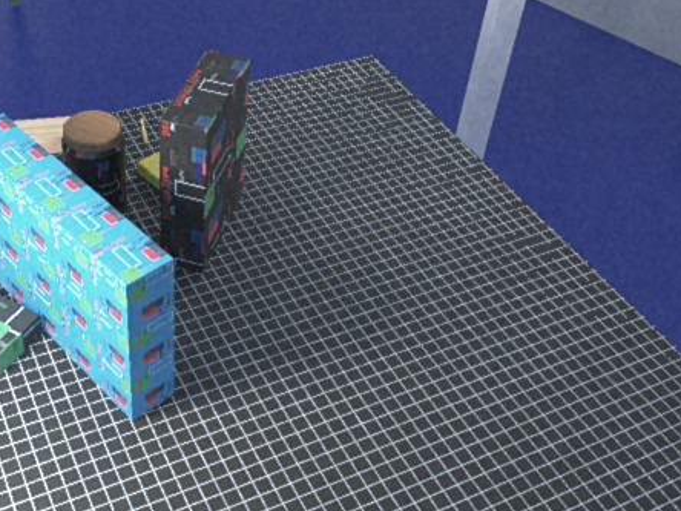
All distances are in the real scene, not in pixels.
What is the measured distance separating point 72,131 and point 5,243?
0.546 feet

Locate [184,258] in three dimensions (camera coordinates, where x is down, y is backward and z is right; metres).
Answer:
(0.004, -1.105, -0.185)

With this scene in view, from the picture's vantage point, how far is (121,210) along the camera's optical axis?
1158mm

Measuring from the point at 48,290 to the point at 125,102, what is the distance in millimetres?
2001

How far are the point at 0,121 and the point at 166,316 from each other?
28.9cm

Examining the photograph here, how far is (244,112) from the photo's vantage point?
1118mm

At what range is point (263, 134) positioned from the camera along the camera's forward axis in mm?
1331

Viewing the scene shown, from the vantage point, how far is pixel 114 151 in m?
1.088

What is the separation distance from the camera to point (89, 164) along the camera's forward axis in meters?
1.080

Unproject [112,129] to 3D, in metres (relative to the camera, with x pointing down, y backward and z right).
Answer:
(-0.149, -1.088, -0.270)

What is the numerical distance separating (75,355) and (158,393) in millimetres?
104

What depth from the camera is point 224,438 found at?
95.1 cm

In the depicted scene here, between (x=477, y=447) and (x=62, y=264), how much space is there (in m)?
0.458

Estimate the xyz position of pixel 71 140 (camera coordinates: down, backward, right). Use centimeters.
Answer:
(-13.4, -106.7, -31.4)

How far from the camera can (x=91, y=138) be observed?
1.071m

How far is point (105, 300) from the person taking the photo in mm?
863

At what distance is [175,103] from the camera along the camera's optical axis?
3.279ft
